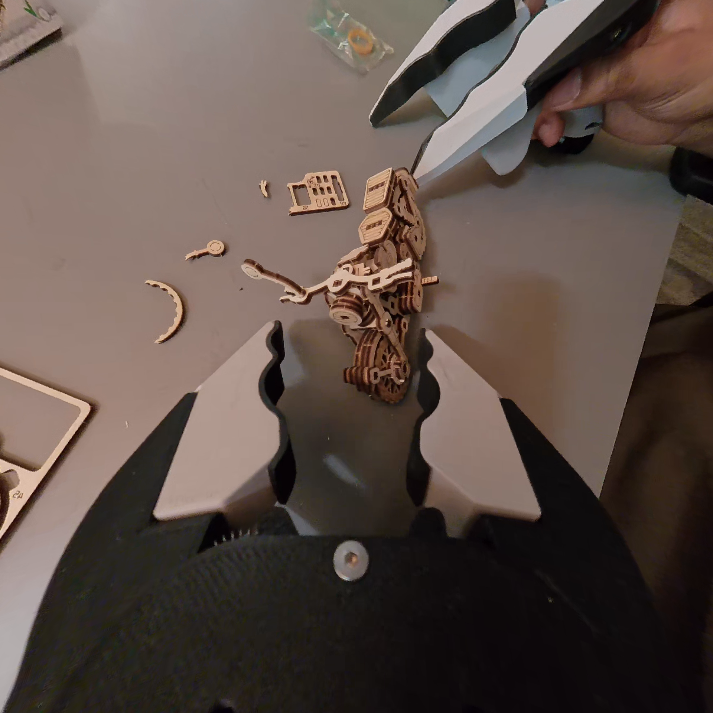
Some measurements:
When the handlebar at column 347, row 285 and the spot at column 599, row 120 are compared by distance to the camera, the closer is the handlebar at column 347, row 285.
When the spot at column 406, row 688 and the spot at column 469, row 313 are compared by distance to the camera, the closer is the spot at column 406, row 688.
When the spot at column 507, row 274 and the spot at column 162, row 331 are compared by distance to the camera, the closer is the spot at column 162, row 331.
